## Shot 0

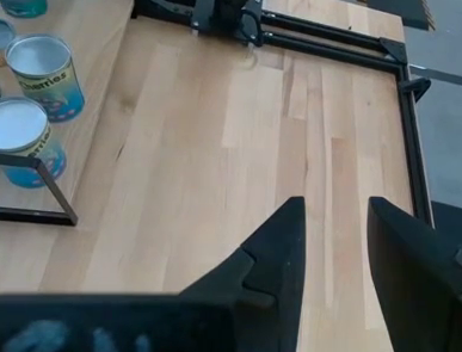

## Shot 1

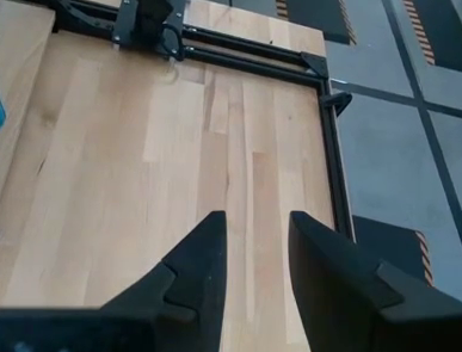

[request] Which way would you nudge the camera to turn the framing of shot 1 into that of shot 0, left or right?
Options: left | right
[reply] left
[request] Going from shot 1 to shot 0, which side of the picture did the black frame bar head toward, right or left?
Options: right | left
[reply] right
